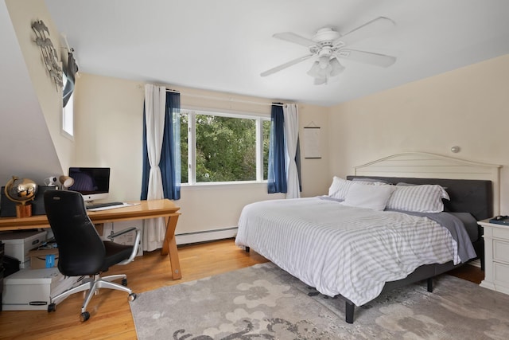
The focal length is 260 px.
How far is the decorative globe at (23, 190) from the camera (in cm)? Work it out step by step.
Opposite edges: (4, 189), (37, 189)
True size ≈ 28.8 cm
Size in the image = 37 − 4 = 33 px
Depth = focal length × true size ÷ size in the image = 260 × 28.8 ÷ 33 = 226.9 cm
